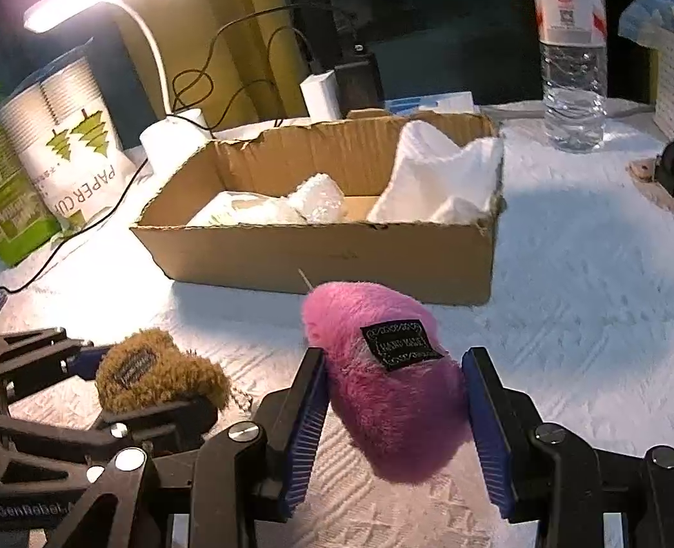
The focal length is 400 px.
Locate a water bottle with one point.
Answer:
[571,38]

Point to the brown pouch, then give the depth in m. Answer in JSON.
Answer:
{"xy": [157, 374], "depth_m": 0.164}

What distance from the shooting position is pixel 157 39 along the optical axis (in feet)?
1.65

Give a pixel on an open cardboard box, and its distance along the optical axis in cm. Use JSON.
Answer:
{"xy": [324, 251], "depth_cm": 21.9}

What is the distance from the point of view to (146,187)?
0.50 metres

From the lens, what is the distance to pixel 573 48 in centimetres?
24.3

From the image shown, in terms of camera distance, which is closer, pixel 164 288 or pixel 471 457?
pixel 471 457

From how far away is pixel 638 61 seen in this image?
0.62 m

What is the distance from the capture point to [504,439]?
0.239 ft

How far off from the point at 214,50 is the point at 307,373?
2.022 feet

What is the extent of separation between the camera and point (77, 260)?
410 millimetres

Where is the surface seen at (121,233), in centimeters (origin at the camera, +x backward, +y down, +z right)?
(-42.4, -4.4, -26.0)

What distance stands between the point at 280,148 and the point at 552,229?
23.0 cm

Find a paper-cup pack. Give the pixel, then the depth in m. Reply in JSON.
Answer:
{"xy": [73, 154], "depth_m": 0.421}

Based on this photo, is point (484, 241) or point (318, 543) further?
point (484, 241)

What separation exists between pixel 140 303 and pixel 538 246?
0.32m

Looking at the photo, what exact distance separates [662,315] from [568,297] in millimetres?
61

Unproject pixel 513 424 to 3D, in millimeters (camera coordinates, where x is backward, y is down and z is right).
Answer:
(-77, 34, 38)

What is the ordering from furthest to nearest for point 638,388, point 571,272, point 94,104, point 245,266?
1. point 94,104
2. point 245,266
3. point 571,272
4. point 638,388

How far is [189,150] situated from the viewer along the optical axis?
0.47 m

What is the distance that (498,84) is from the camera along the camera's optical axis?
2.512ft

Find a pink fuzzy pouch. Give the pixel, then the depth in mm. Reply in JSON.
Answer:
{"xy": [395, 380], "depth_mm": 104}
